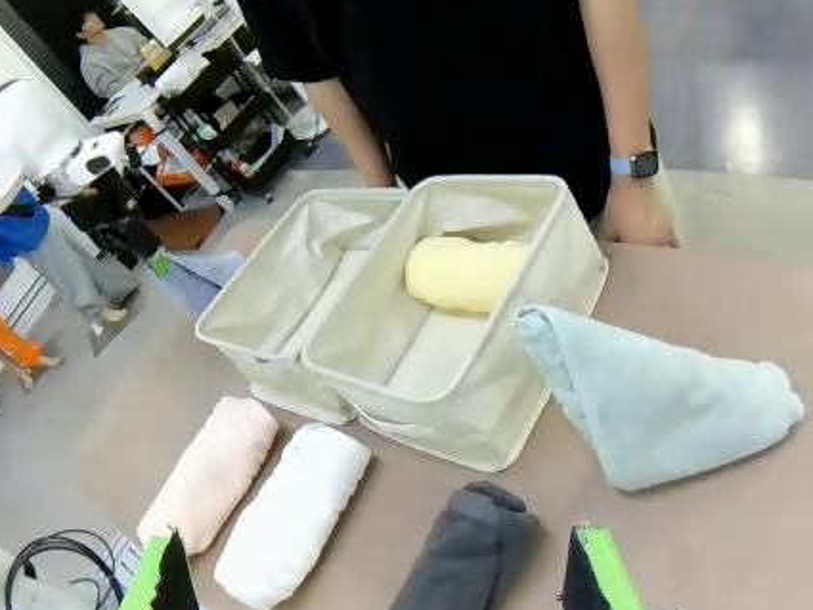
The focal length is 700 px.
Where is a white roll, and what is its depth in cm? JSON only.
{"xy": [280, 536], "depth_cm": 69.5}
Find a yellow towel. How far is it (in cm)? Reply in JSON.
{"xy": [454, 274], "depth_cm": 77.1}
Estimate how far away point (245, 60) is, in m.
3.15
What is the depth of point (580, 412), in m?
0.54
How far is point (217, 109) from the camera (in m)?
3.22
